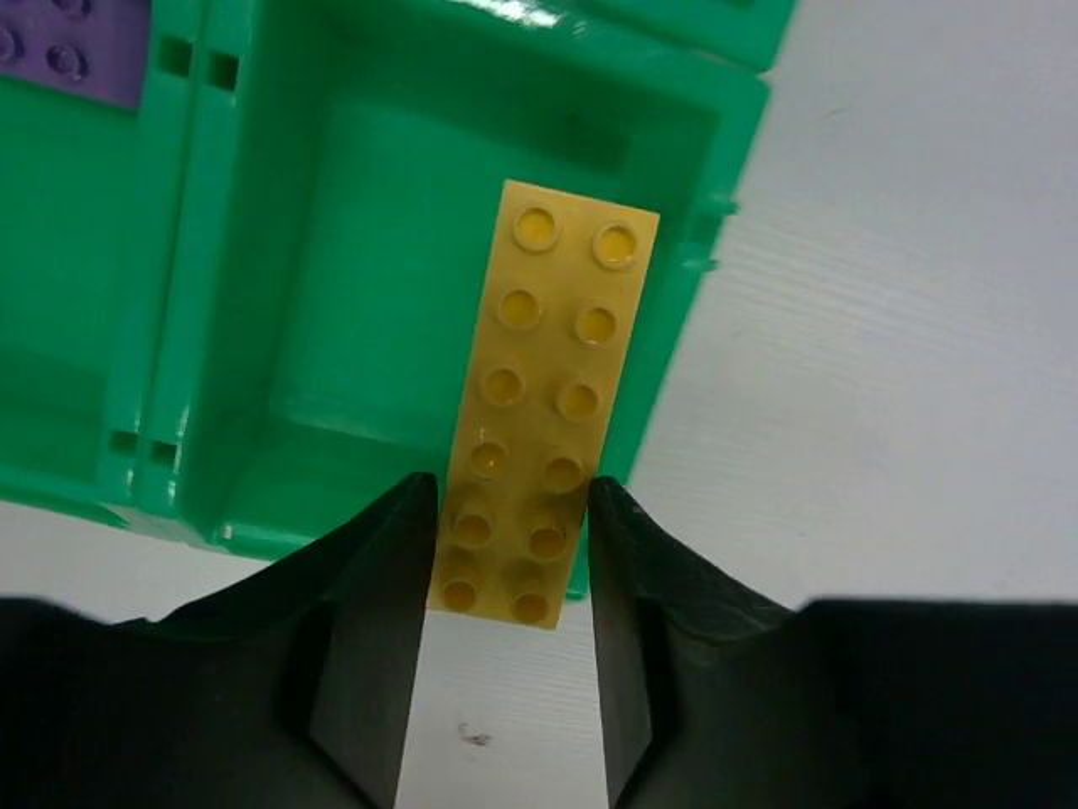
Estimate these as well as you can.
A ruler laid along the yellow lego at x=570, y=257 would read about four inches.
The camera's distance to the purple lego at x=76, y=46 comes out to seven inches.
